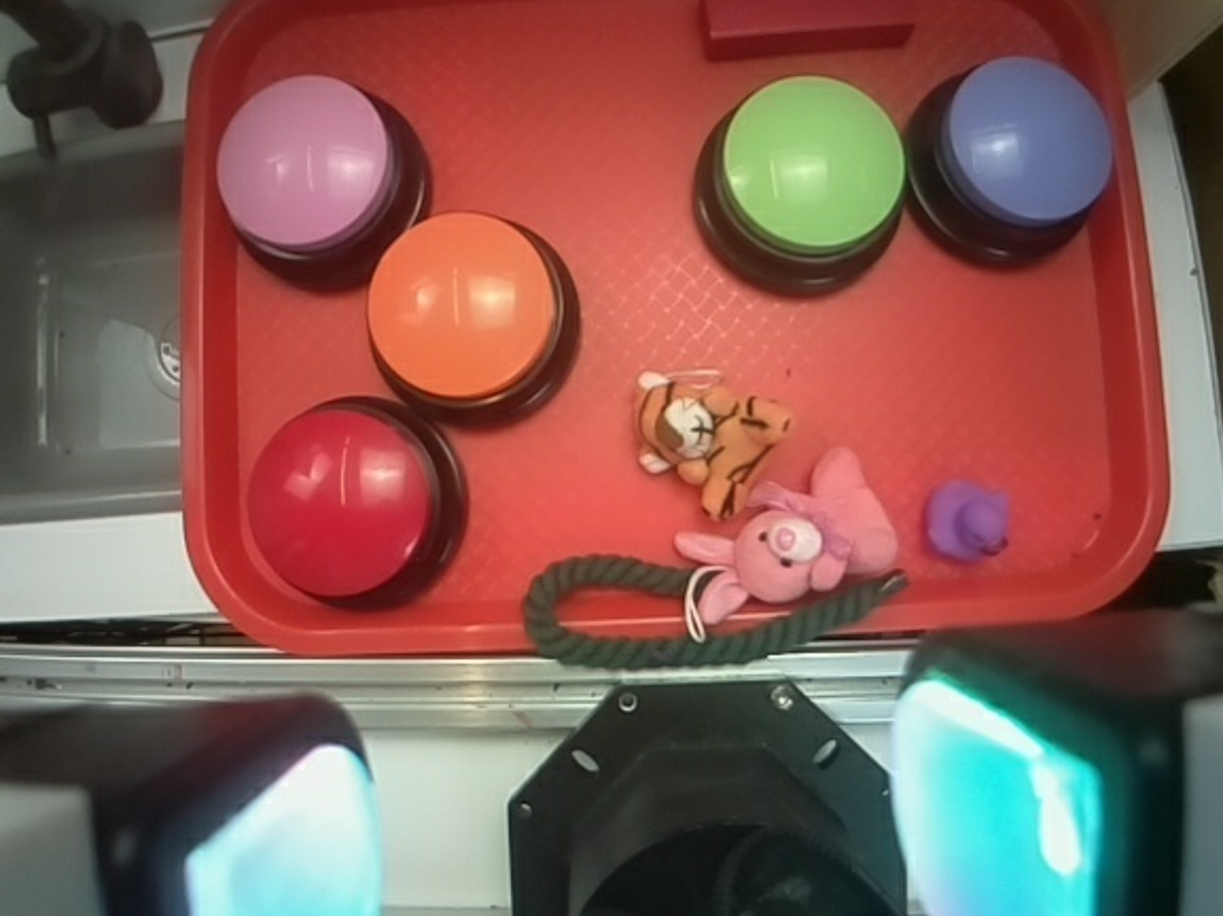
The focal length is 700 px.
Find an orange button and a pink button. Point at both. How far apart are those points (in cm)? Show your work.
Orange button: pixel (467, 306), depth ≈ 25.7 cm
Pink button: pixel (308, 168), depth ≈ 26.0 cm
Offset across the image ≈ 8.5 cm
Depth offset = 26.0 − 25.7 = 0.3 cm
Total distance = √(offset across the image² + depth offset²) = √(8.5² + 0.3²) = 8.5 cm
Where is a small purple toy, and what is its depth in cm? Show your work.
Location: (971, 522)
Edges: (925, 521), (1007, 521)
Span in the image = 1007 − 925 = 82 px
Real span ≈ 3.1 cm
Depth = focal length × real span ÷ span in the image = 700 × 3.1 ÷ 82 = 26.5 cm
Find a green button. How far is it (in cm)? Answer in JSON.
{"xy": [806, 168], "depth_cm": 25.8}
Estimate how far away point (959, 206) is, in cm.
27.4
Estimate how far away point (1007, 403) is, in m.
0.294
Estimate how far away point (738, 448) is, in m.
0.263
